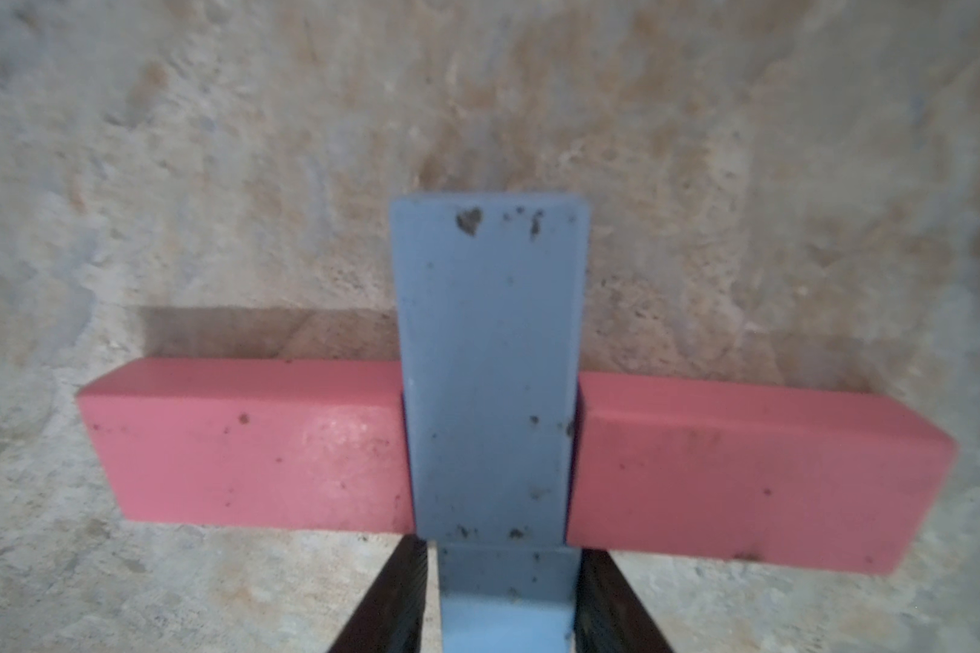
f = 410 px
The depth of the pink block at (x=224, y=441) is 0.075 m.
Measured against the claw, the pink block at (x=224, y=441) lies left.
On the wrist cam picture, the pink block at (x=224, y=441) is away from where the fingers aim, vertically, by 0.035 m up.
